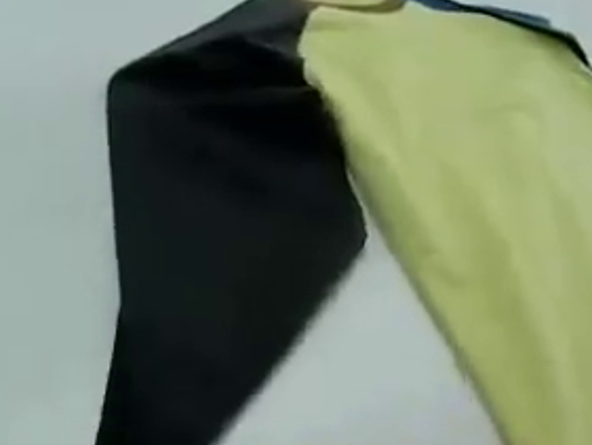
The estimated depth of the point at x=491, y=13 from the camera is 39.5cm.
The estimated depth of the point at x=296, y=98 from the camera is 23.8cm.
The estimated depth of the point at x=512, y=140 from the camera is 26.3cm.
